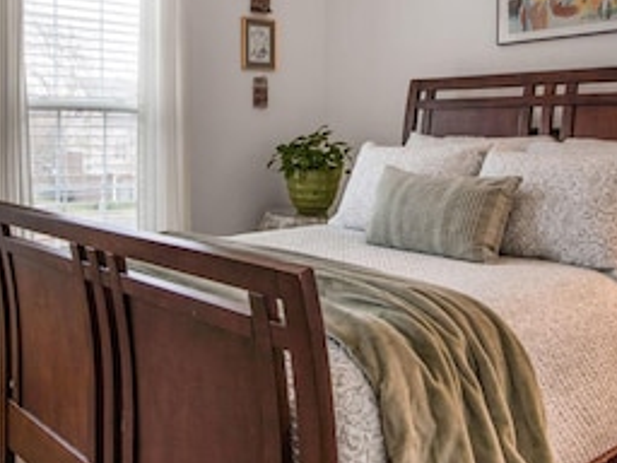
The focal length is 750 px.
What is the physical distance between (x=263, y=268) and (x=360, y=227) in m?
1.94

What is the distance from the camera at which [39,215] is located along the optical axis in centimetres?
204

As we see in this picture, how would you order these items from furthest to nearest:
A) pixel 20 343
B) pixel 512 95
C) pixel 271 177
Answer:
pixel 271 177 → pixel 512 95 → pixel 20 343

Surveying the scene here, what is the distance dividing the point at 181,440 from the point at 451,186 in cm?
142

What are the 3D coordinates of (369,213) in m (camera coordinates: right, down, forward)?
(0.25, -0.08, 3.14)

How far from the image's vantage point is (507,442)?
161 cm

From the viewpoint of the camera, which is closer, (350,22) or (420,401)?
(420,401)

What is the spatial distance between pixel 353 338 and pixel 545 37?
2479mm

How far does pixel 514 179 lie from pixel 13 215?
1677 mm

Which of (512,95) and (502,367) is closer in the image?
(502,367)

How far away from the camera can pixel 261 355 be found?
140 centimetres

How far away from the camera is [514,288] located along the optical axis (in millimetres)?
2131

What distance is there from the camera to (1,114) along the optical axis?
3.12m

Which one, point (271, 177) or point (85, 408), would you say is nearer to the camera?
point (85, 408)

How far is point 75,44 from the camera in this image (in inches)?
136

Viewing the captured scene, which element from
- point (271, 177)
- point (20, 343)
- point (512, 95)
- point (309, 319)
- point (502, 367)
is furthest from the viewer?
point (271, 177)

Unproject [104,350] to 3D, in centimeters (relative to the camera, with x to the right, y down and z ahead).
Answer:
(-52, 30, 190)

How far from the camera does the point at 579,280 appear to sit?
89.9 inches

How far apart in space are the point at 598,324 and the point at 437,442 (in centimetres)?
84

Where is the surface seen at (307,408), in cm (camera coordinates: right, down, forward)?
(-1, 30, 132)

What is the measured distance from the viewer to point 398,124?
418cm

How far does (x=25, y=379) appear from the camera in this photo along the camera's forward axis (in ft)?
7.75

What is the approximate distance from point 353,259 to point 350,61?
213cm
